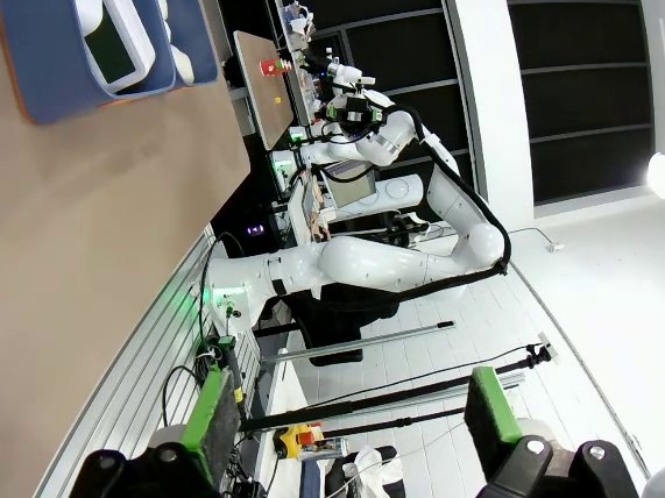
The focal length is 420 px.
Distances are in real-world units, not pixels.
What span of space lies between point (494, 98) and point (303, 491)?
3886mm

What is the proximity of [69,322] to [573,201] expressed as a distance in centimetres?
490.7

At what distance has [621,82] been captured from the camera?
3.70 meters

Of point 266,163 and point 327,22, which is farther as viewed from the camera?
point 327,22

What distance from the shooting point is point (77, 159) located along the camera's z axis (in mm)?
390

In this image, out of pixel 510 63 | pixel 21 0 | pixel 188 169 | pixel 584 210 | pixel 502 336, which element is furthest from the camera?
pixel 584 210

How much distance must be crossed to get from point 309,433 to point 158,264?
0.81 metres

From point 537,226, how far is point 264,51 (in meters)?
3.38

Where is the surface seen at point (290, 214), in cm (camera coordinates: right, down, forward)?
(-21.6, -17.7, 216.2)

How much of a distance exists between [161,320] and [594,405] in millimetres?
2533

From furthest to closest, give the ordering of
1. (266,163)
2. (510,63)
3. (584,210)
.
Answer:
(584,210) > (510,63) > (266,163)

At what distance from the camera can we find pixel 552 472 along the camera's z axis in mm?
86

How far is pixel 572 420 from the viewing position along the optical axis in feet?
6.95

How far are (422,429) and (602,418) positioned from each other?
1.17 m

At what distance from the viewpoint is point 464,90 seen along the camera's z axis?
3.93 metres

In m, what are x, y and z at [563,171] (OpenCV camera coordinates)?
(2.547, -0.872, 4.142)

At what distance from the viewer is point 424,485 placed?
214.4 centimetres

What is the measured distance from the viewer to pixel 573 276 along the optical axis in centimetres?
325.9

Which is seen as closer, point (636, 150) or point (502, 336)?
point (502, 336)

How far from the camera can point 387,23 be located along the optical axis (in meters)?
3.71

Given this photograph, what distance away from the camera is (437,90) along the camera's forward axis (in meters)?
3.98

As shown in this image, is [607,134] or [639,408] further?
[607,134]

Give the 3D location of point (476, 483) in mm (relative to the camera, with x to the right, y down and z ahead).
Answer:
(823, 1330, 2043)
